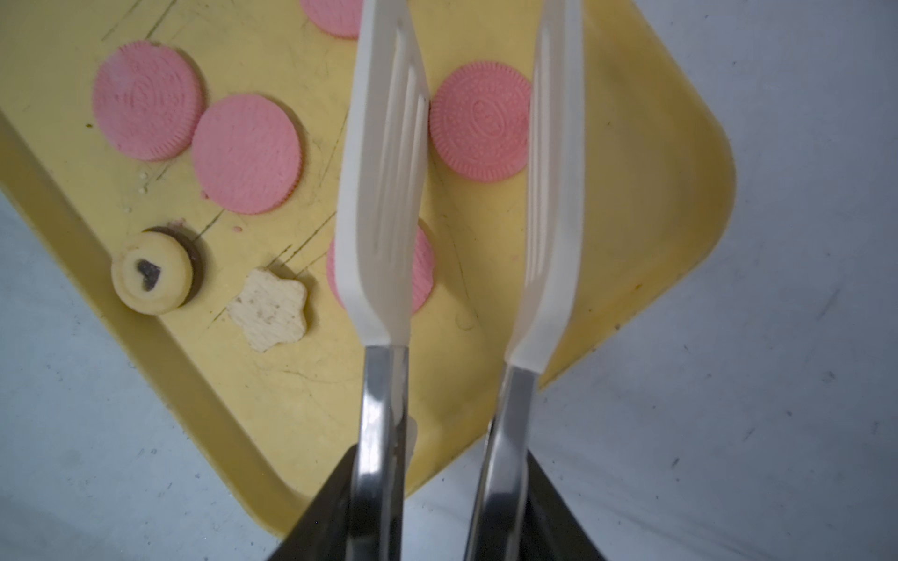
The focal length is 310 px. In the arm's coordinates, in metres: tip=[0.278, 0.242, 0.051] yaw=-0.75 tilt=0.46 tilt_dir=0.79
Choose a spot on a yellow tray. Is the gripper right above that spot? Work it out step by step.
Yellow tray: pixel (266, 412)
Where the gripper would land: (437, 411)
Gap right in the image: about -0.072 m
Gap up in the image: about -0.002 m
Image right, in the arm's axes = (cos(yaw), sin(yaw)) = (cos(-0.75), sin(-0.75)) = (0.732, -0.682)
Image up, in the arm's axes = (-sin(yaw), cos(yaw)) = (0.682, 0.732)
Move = gap right * image right + gap up * image up = -0.072 * (0.732, -0.682) + (-0.002) * (0.682, 0.732) = (-0.054, 0.048) m
Target = tip + move = (0.278, 0.242) + (-0.054, 0.048) = (0.224, 0.290) m
Length of the move = sqrt((-0.054)^2 + 0.048^2) = 0.072 m
Lined up (within 0.02 m)? 0.072 >= 0.02, so no
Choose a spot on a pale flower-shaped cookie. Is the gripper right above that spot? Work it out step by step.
Pale flower-shaped cookie: pixel (266, 308)
Where the gripper would land: (437, 411)
Gap right in the image: about -0.067 m
Gap up in the image: about 0.040 m
Image right, in the arm's axes = (cos(yaw), sin(yaw)) = (cos(-0.75), sin(-0.75)) = (0.732, -0.682)
Image up, in the arm's axes = (-sin(yaw), cos(yaw)) = (0.682, 0.732)
Move = gap right * image right + gap up * image up = -0.067 * (0.732, -0.682) + 0.040 * (0.682, 0.732) = (-0.022, 0.075) m
Target = tip + move = (0.278, 0.242) + (-0.022, 0.075) = (0.256, 0.317) m
Length of the move = sqrt((-0.022)^2 + 0.075^2) = 0.078 m
Lined up (within 0.02 m)? 0.078 >= 0.02, so no
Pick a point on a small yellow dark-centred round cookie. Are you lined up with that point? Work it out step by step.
Small yellow dark-centred round cookie: pixel (151, 265)
Where the gripper would land: (437, 411)
Gap right in the image: about -0.112 m
Gap up in the image: about 0.056 m
Image right, in the arm's axes = (cos(yaw), sin(yaw)) = (cos(-0.75), sin(-0.75)) = (0.732, -0.682)
Image up, in the arm's axes = (-sin(yaw), cos(yaw)) = (0.682, 0.732)
Move = gap right * image right + gap up * image up = -0.112 * (0.732, -0.682) + 0.056 * (0.682, 0.732) = (-0.044, 0.117) m
Target = tip + move = (0.278, 0.242) + (-0.044, 0.117) = (0.234, 0.359) m
Length of the move = sqrt((-0.044)^2 + 0.117^2) = 0.125 m
Lined up (within 0.02 m)? 0.125 >= 0.02, so no
